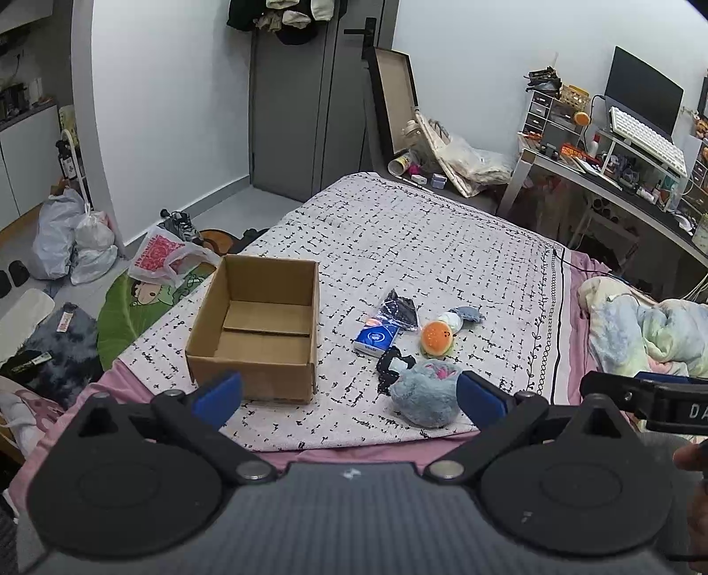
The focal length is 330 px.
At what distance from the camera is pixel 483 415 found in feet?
0.345

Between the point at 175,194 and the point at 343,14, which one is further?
the point at 175,194

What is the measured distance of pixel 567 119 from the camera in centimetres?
83.8

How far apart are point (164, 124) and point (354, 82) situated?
0.861m

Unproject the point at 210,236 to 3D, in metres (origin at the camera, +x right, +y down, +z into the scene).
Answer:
(-0.650, -0.271, 1.422)

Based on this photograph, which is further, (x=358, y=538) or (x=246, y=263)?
(x=246, y=263)

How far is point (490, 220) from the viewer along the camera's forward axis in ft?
2.720

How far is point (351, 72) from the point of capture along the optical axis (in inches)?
48.27

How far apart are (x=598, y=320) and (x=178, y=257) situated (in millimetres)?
1322

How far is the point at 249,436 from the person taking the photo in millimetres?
366

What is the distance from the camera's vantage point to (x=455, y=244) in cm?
72.8

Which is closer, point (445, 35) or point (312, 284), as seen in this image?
point (312, 284)

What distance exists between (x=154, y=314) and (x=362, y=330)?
90.3 cm

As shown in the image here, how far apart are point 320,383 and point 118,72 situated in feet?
4.305

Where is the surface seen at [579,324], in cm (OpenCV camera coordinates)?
(46.8, 6.1, 55.5)

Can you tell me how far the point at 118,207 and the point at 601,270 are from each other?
5.710ft

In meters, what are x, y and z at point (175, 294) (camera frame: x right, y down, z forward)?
(-0.656, -0.003, 1.108)

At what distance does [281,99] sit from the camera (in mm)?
1450

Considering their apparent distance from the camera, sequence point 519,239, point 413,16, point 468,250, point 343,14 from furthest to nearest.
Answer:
point 343,14
point 413,16
point 519,239
point 468,250

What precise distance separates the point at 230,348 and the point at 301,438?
17.8 cm

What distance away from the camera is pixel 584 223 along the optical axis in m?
0.968

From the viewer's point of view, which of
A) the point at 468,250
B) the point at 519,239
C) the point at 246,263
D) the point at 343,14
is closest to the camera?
the point at 246,263

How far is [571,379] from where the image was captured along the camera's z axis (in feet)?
1.540
